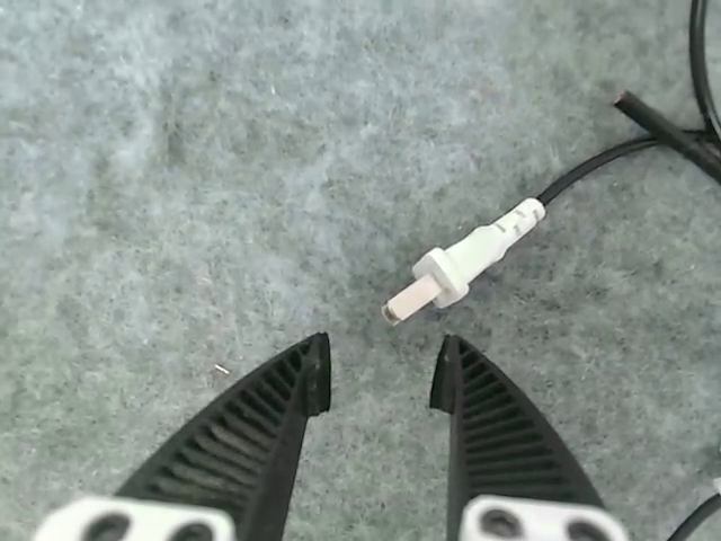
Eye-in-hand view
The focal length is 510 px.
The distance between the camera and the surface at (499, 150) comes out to 0.149 m.
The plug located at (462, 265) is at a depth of 0.132 m.
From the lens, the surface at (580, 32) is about 0.149 m away.
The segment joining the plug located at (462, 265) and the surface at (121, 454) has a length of 0.111 m.
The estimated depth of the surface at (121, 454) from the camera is 0.148 m.
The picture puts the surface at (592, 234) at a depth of 0.152 m.
